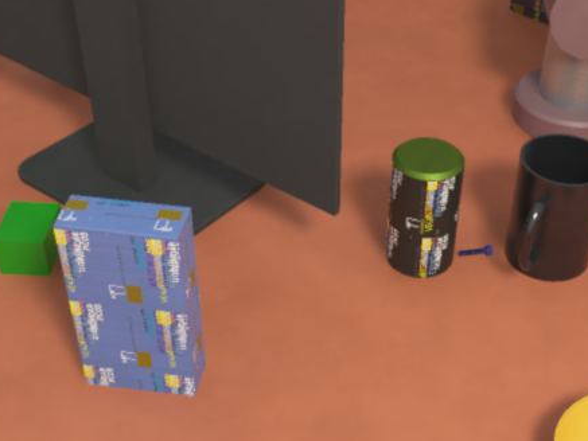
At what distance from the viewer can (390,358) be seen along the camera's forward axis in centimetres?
87.3

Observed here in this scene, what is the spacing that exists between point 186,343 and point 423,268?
254 millimetres

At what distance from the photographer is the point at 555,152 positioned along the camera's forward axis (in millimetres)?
956

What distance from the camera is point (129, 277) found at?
769mm

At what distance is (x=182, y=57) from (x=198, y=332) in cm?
26.3

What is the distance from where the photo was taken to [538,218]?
0.883 m

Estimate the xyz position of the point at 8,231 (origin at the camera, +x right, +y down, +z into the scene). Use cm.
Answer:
(-25.9, 1.1, 95.2)

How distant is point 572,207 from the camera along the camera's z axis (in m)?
0.894

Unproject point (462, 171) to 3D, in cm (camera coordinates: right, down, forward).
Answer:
(15.0, -4.4, 89.4)

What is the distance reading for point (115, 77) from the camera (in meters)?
0.974

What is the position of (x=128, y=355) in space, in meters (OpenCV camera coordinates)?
(-0.133, 0.109, 0.824)

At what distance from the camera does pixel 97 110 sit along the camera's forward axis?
40.23 inches

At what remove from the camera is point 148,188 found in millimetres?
1054

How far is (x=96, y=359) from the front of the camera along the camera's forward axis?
2.734 feet
